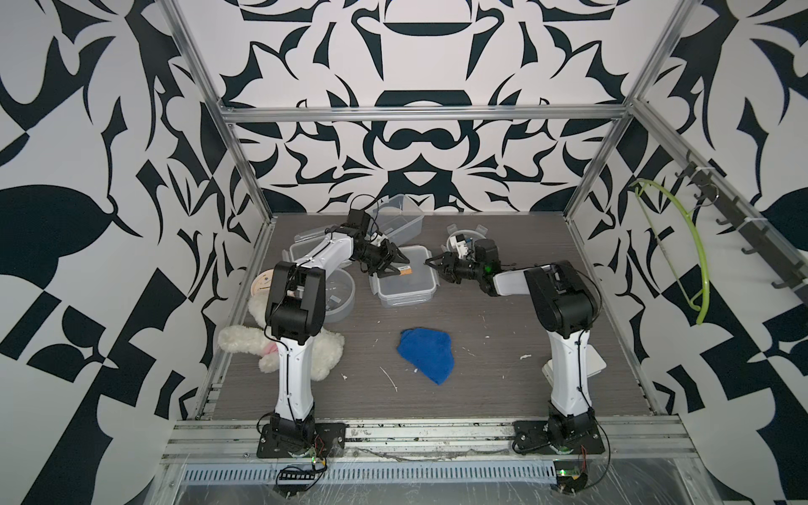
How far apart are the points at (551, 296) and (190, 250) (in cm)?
87.8
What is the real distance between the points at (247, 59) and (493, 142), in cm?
74.7
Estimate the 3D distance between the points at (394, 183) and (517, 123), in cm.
45.0
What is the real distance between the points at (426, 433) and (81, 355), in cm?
69.5
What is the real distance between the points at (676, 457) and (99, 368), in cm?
121.9
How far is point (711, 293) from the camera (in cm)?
67.5
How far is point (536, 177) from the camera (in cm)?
115.0
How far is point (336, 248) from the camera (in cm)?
68.4
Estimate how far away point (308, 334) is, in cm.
56.8
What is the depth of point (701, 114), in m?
0.724
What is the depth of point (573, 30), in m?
0.798
